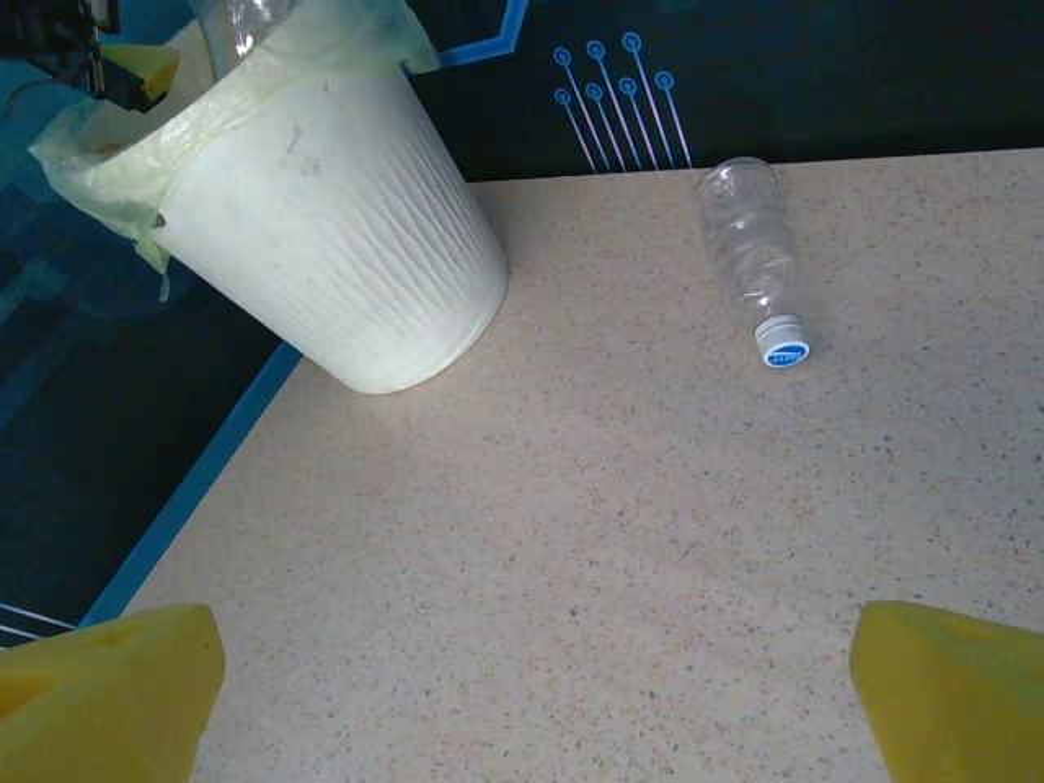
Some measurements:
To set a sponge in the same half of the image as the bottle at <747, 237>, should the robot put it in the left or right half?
right
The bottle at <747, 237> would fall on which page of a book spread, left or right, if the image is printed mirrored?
left
